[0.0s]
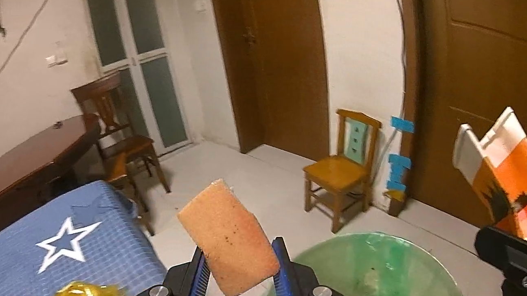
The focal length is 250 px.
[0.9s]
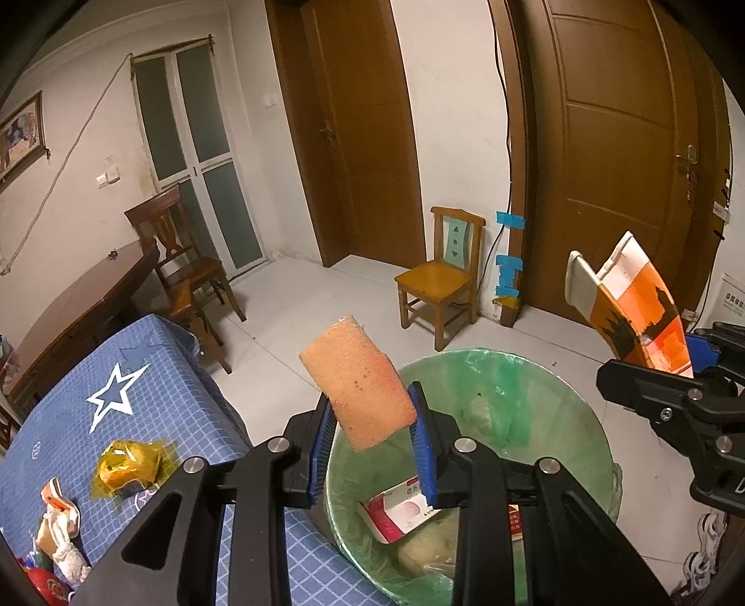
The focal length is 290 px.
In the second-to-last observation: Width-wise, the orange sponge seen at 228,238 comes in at 26 mm.
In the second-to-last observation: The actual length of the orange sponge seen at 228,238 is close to 46 mm.
